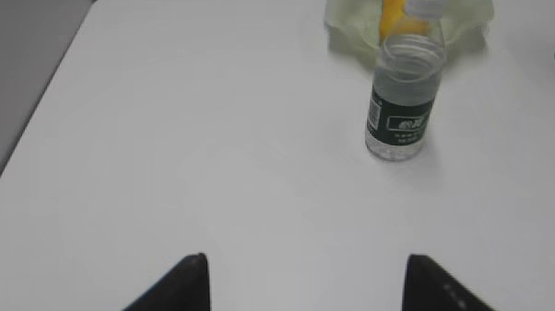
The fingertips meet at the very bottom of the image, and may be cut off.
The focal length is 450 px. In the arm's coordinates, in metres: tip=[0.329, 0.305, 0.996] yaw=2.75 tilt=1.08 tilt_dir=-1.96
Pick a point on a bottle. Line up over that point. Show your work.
Bottle: pixel (412, 55)
Spot straight below the gripper: below the image
Gap right in the image ≈ 0.089 m
Gap up in the image ≈ 0.254 m
Image right, in the arm's axes = (cos(yaw), sin(yaw)) = (cos(2.75), sin(2.75)) = (-0.924, 0.382)
Image up, in the arm's axes = (-sin(yaw), cos(yaw)) = (-0.382, -0.924)
Move = gap right × image right + gap up × image up = 0.089 × (-0.924, 0.382) + 0.254 × (-0.382, -0.924) = (-0.179, -0.201) m
Target = tip + move = (0.329, 0.305) + (-0.179, -0.201) = (0.150, 0.104) m
Length of the move = √((-0.179)² + (-0.201)²) = 0.269 m
Lined up before moving (within 0.02 m)? 0.269 ≥ 0.02, so no
